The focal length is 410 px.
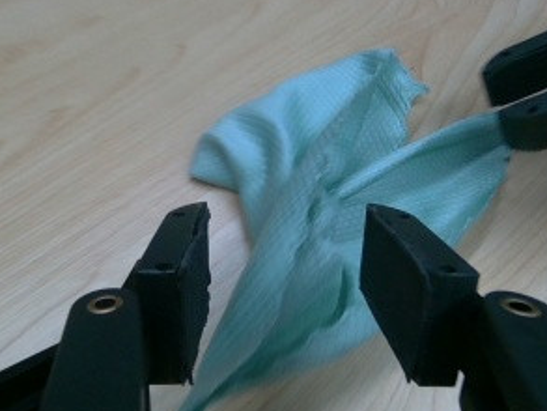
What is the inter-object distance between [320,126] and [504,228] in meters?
0.097

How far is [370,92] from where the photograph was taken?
204 millimetres

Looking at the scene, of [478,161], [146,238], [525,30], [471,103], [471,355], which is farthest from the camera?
[525,30]

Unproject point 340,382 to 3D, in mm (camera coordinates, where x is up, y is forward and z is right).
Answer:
(-65, 149, 24)

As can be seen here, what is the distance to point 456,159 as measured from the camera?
0.196 m

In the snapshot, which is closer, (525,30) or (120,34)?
(120,34)

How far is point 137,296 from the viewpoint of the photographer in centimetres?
7.2

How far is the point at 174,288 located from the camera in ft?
0.241

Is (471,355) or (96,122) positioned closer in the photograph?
(471,355)

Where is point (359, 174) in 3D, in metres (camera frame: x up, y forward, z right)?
(0.013, 0.181, 0.037)

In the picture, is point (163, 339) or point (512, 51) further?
point (512, 51)

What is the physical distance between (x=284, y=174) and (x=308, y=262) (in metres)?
0.055

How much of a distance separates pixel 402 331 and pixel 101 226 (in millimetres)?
138

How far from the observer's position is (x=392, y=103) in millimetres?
211

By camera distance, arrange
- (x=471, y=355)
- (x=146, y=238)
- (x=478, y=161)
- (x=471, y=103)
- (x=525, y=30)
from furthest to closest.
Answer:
(x=525, y=30) → (x=471, y=103) → (x=478, y=161) → (x=146, y=238) → (x=471, y=355)

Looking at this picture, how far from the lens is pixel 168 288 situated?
7.3 centimetres

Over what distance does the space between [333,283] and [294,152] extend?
67mm

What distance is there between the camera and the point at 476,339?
0.234 feet

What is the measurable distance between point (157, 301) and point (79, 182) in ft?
0.447

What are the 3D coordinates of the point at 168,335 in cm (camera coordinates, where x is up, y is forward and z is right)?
(-2.5, 7.6, -2.0)

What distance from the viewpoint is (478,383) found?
0.070 meters

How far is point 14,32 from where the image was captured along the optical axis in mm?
242

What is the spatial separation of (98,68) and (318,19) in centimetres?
14.3
